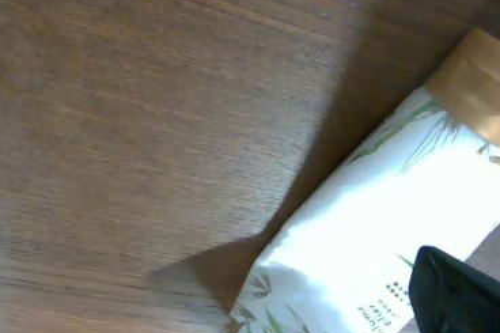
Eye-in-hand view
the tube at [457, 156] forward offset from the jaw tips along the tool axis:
5.5 centimetres
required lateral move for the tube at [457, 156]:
Right
